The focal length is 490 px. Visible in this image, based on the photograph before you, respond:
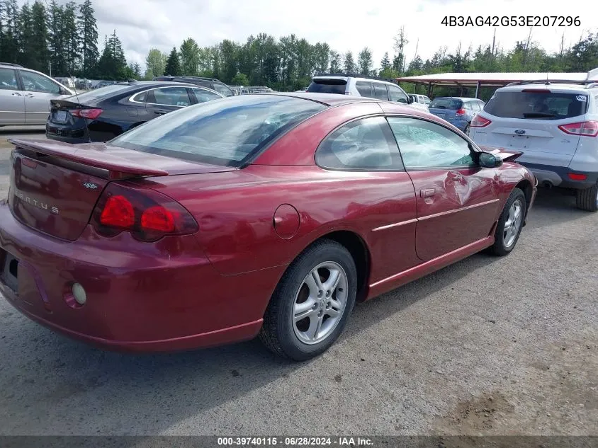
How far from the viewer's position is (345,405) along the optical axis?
2432 millimetres

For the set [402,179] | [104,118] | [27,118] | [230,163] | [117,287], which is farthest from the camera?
[27,118]

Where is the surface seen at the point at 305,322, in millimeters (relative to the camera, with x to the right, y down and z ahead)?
(39, 573, 2867)

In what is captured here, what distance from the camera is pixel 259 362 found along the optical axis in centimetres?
279

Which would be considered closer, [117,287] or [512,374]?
[117,287]

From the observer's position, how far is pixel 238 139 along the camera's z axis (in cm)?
284

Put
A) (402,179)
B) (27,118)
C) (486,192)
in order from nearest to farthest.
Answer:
1. (402,179)
2. (486,192)
3. (27,118)

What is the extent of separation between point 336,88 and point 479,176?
8.21 m

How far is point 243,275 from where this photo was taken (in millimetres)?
2314

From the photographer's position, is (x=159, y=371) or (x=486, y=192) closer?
(x=159, y=371)

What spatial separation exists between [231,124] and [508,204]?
9.35ft

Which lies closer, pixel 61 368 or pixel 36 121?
pixel 61 368

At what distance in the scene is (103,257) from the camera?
2.07m

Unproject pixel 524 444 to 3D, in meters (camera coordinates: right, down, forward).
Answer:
(1.02, 1.00, 2.24)

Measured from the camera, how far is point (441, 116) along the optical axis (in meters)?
16.6

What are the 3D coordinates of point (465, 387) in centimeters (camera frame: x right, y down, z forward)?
(89, 88, 264)

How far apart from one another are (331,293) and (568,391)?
1.38 metres

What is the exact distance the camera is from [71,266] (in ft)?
6.94

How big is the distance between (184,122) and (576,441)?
9.20 ft

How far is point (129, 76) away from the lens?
71.2 metres

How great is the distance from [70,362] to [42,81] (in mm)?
11048

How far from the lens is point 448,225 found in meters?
3.64

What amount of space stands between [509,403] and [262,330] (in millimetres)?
1324
